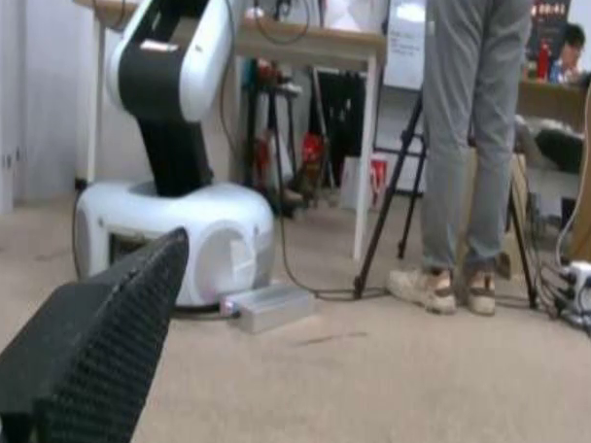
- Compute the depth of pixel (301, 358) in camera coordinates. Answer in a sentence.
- The depth is 1.11 metres.
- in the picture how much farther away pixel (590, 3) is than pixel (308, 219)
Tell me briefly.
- Looks like 0.55 metres.
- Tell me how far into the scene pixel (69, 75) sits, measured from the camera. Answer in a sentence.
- That's 2.31 metres.
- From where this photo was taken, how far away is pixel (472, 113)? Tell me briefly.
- 1.43 metres or so.
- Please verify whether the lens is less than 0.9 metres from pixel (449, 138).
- nope
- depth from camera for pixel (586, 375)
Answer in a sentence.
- I'd estimate 1.10 metres.
